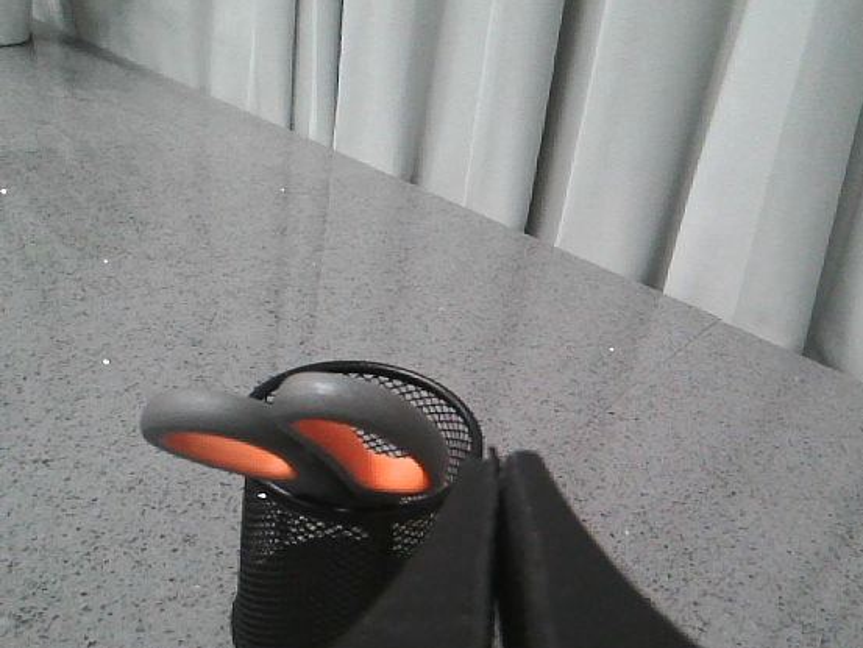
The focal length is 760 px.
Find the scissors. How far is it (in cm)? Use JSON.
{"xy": [303, 442], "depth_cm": 19.2}
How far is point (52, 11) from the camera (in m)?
1.172
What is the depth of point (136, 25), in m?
1.056
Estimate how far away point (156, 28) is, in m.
1.030
